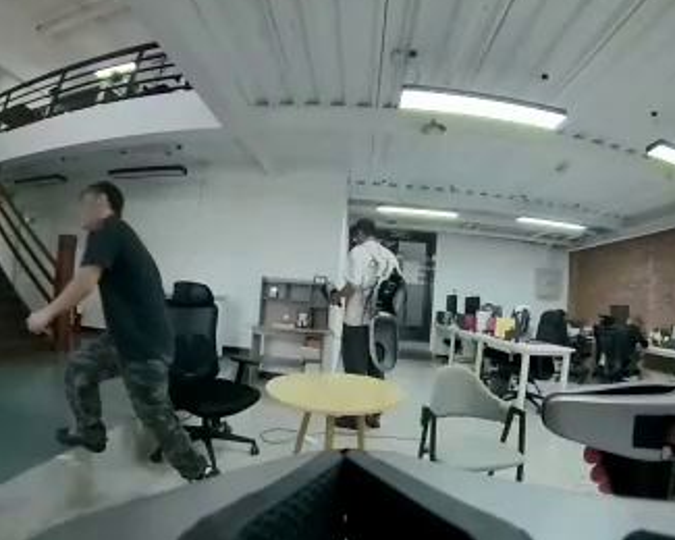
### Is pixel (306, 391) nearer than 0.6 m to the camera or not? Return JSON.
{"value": false}

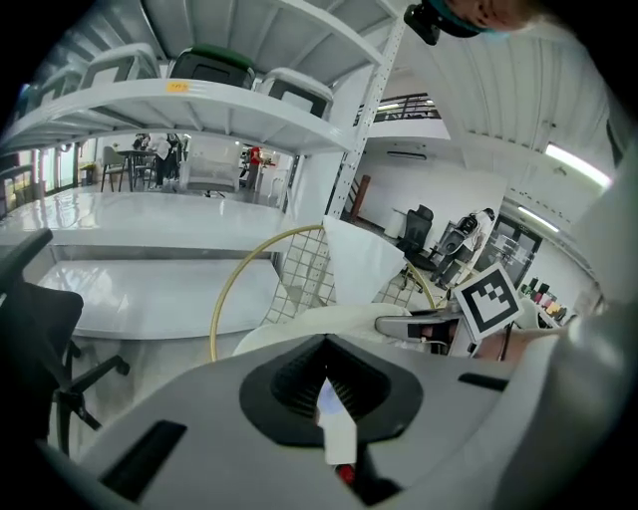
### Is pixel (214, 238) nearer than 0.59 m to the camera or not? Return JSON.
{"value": true}

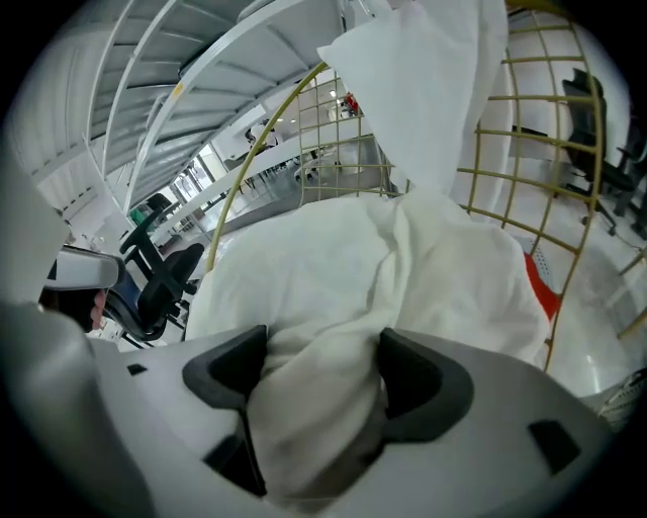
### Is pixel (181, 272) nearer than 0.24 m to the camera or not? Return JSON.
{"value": false}

